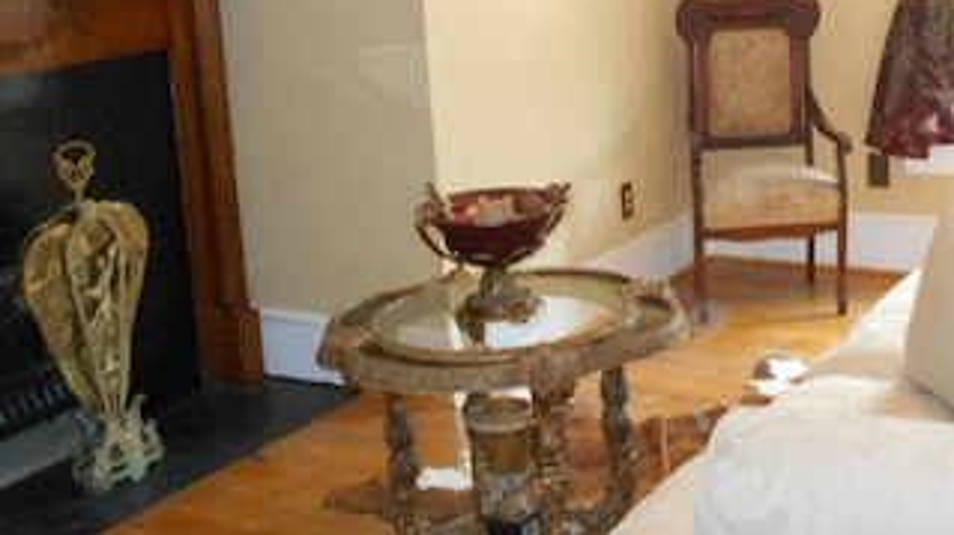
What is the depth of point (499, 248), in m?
3.010
